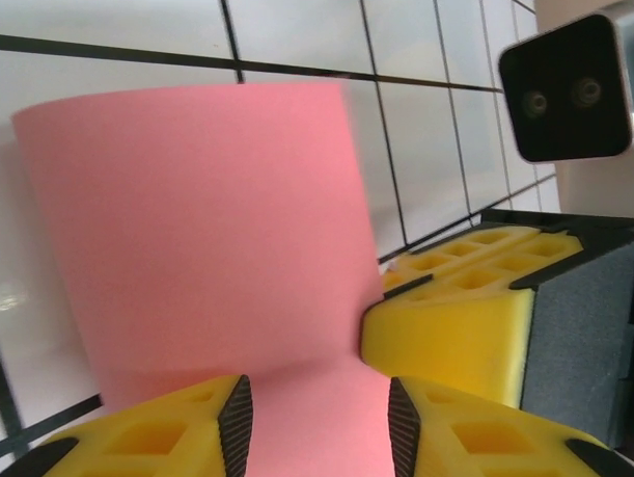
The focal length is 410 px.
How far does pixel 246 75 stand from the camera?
165 mm

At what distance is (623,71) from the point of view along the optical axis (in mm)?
112

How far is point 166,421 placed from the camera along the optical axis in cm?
6.9

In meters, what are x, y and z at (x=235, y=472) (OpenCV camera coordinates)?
(-0.016, 0.046, 0.080)

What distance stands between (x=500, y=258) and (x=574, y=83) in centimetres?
6.0

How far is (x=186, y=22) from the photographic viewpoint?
0.147 meters

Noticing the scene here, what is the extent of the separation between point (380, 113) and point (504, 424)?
0.642ft

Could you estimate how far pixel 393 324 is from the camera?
9.8 centimetres

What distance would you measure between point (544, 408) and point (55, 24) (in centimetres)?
16.3

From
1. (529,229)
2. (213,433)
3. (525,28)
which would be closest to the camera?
(213,433)

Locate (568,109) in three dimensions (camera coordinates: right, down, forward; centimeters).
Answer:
(7.8, -4.0, 12.7)

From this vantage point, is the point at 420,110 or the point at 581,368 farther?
the point at 420,110

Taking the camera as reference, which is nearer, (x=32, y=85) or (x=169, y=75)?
(x=32, y=85)

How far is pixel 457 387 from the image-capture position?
0.306ft

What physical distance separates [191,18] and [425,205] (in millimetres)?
177

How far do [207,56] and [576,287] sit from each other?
0.460 ft

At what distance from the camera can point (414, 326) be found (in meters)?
0.095

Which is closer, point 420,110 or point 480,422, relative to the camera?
point 480,422

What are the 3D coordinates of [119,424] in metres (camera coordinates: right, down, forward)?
(-0.033, 0.031, 0.067)

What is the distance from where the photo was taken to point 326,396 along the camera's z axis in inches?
3.94

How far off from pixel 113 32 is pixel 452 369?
13.7cm

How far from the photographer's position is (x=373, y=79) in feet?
0.761

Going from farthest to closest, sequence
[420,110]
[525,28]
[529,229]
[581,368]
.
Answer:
[525,28] > [420,110] > [529,229] > [581,368]
